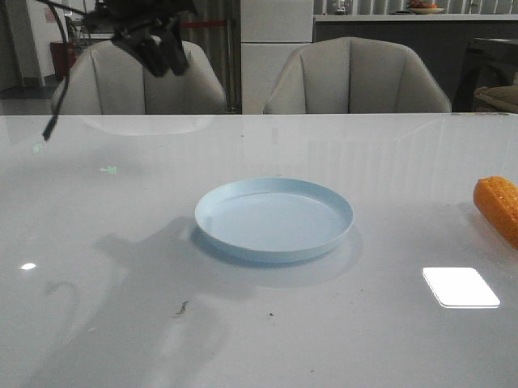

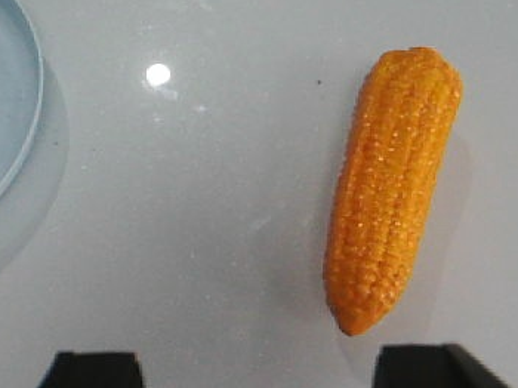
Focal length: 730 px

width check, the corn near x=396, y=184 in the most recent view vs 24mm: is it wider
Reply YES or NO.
YES

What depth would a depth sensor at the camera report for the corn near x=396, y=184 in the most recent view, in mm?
roughly 315mm

